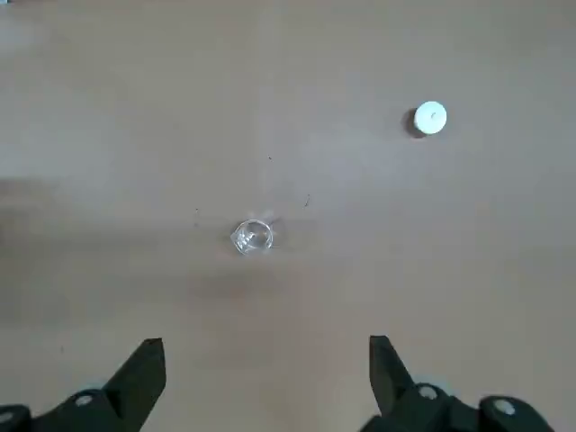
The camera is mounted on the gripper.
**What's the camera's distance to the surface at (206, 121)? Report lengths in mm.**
598mm, roughly.

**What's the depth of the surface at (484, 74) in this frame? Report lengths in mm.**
It's roughly 588mm from the lens.

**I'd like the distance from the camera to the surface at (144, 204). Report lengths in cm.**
The depth is 61.1cm.

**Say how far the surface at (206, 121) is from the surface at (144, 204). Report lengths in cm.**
It comes to 18.2cm.

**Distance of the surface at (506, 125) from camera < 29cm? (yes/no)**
no

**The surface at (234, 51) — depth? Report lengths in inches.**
About 23.1in from the camera.

